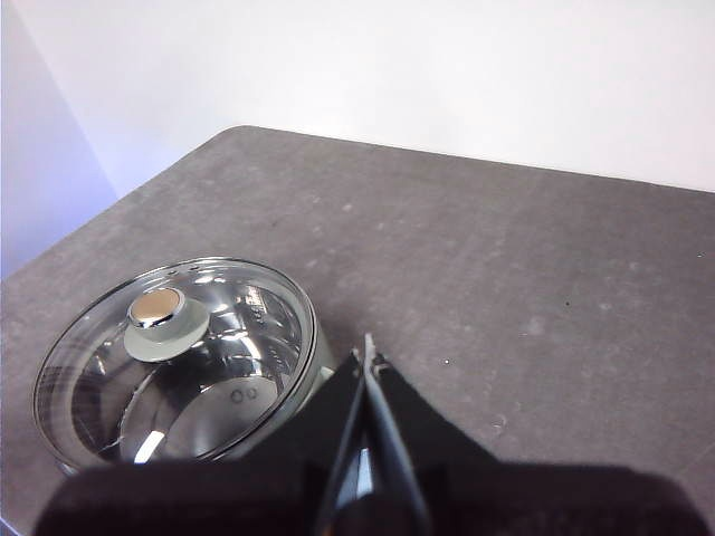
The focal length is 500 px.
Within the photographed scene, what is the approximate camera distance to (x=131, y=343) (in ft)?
1.339

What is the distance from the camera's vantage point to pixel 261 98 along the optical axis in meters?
1.047

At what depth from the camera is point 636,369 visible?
0.518m

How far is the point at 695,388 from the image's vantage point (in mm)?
493

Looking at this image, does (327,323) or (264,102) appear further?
(264,102)

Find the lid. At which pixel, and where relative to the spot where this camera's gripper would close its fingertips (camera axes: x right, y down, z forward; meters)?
(223, 300), offset (-0.152, 0.011, 0.403)

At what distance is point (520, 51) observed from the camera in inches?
28.97

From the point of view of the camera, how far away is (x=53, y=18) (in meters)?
1.221

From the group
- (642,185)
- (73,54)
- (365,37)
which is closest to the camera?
(642,185)

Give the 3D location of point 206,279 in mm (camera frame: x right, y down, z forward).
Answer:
(-165, 14, 519)

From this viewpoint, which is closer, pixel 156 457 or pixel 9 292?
pixel 156 457

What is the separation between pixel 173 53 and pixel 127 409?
86.0cm

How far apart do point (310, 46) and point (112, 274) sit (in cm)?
51.8

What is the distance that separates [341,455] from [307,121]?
3.278ft

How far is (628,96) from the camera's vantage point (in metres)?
0.699

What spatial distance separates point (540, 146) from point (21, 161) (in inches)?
52.20

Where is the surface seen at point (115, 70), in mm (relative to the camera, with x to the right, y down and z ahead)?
(-609, -475, 1229)

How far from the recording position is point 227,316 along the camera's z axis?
0.548m
